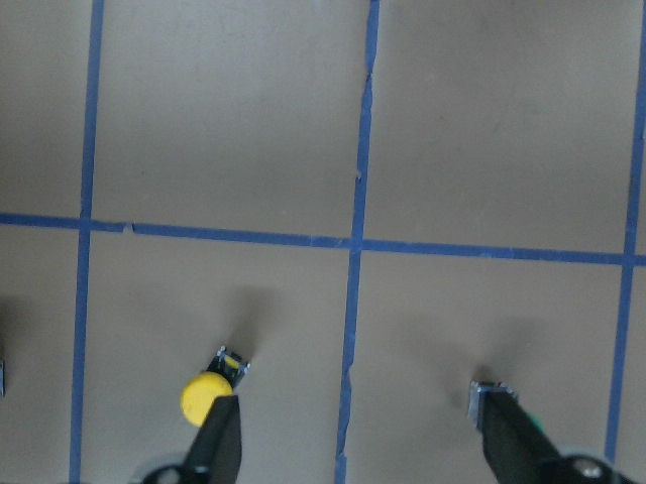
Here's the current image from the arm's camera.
Distance from the claw tips to the yellow cap is estimated at 21.6 cm.
